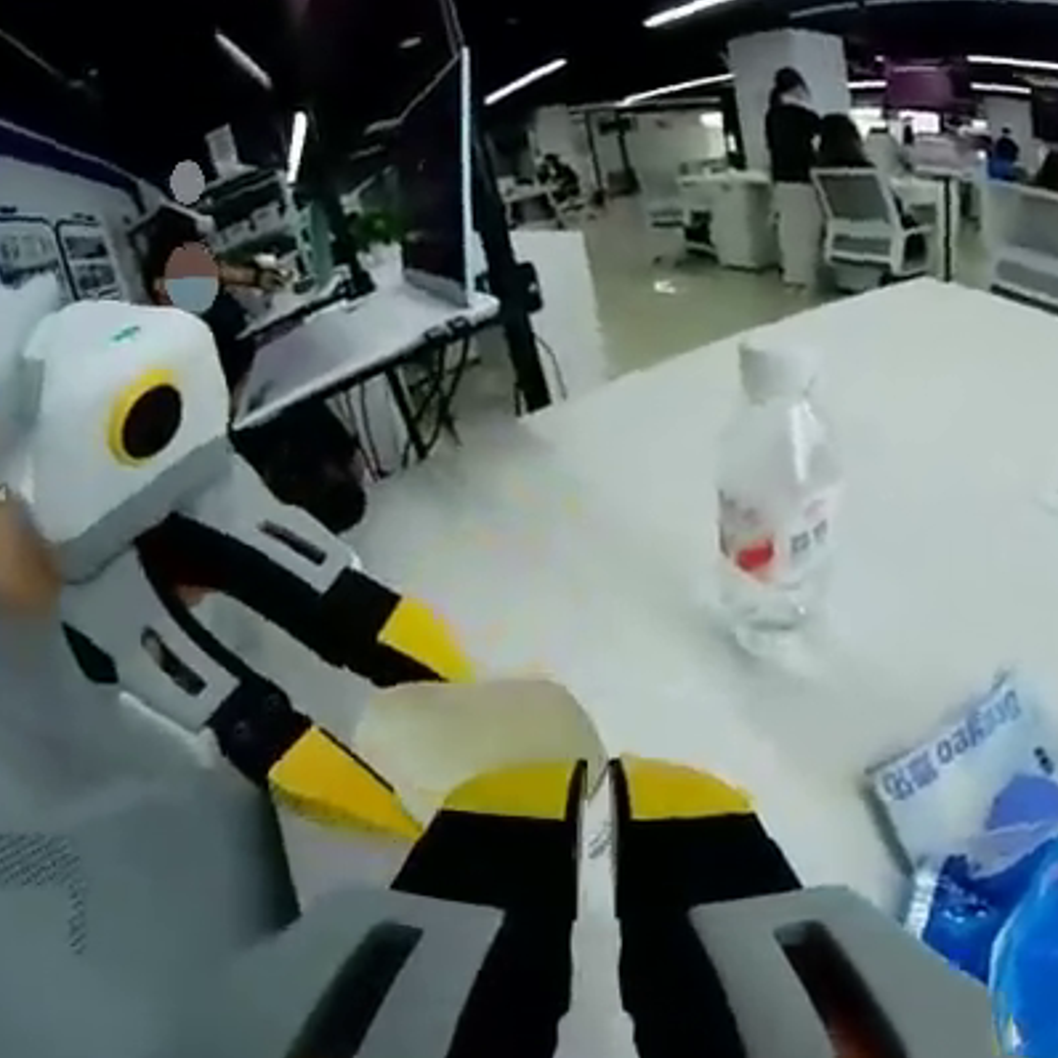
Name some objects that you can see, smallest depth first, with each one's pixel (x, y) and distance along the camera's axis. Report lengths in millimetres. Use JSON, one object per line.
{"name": "clear plastic bottle", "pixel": [780, 477], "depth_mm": 235}
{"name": "white desk", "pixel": [362, 338], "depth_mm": 503}
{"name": "black monitor", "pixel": [413, 168], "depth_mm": 551}
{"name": "white office chair", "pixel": [865, 224], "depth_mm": 2322}
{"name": "white desk", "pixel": [937, 190], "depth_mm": 2521}
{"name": "white desk", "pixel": [735, 206], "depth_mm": 3675}
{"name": "white office chair", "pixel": [663, 203], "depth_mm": 4436}
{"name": "white desk", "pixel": [519, 198], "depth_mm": 5052}

